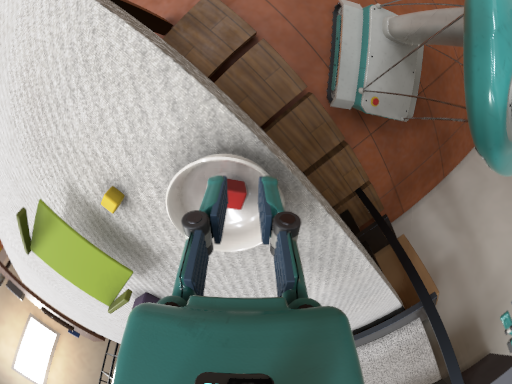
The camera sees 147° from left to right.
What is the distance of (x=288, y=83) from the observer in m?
0.794

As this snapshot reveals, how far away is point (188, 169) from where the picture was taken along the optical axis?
0.165 meters

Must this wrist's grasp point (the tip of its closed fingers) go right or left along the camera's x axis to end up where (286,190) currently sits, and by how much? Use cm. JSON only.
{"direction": "right", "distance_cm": 4.5}

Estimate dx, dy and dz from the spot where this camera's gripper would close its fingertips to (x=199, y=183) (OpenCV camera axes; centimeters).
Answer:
(-5.3, -1.6, 7.7)

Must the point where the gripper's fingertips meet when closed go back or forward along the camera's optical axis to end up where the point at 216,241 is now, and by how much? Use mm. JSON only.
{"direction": "back", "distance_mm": 20}

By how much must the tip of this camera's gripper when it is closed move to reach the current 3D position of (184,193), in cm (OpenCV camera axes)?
(-6.9, -0.5, 7.3)

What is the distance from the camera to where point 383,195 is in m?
1.278

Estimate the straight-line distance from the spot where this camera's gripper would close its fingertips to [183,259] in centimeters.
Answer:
6.5

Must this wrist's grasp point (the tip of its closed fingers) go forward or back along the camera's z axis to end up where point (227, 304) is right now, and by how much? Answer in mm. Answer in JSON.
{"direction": "back", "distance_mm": 80}

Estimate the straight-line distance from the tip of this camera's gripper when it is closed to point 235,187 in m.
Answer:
0.066

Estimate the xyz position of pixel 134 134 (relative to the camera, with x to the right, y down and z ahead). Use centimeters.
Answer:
(-13.5, -6.4, 18.6)

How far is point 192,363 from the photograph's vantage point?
0.035m

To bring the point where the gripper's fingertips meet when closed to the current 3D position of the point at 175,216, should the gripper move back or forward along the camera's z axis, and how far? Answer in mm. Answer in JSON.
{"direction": "forward", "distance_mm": 63}

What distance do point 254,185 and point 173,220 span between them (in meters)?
0.095

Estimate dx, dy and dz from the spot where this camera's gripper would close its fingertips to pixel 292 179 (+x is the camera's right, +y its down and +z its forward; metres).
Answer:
(0.051, -0.021, 0.091)

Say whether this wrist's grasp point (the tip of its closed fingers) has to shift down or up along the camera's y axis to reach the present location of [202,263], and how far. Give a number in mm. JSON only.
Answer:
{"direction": "down", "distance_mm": 28}

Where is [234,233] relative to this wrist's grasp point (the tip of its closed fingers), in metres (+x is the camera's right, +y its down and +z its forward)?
(-0.017, 0.044, 0.102)

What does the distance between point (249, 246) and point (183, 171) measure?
0.372 ft

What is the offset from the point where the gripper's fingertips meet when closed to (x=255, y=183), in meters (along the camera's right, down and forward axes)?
(0.009, -0.016, 0.078)

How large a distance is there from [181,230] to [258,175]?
10.3 cm
